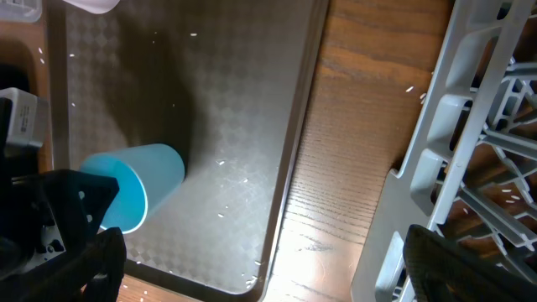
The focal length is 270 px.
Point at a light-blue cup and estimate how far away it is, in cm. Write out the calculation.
Pixel: (146, 167)
Opposite edges: (125, 148), (149, 215)
Size in the image = √((149 - 125)² + (215 - 148)²) = 71 px
Real size ≈ 6.6 cm
Depth = focal length × real size / size in the image = 270 × 6.6 / 71 = 25.1 cm
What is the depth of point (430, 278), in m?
0.083
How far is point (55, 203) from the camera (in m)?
0.181
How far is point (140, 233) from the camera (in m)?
0.352
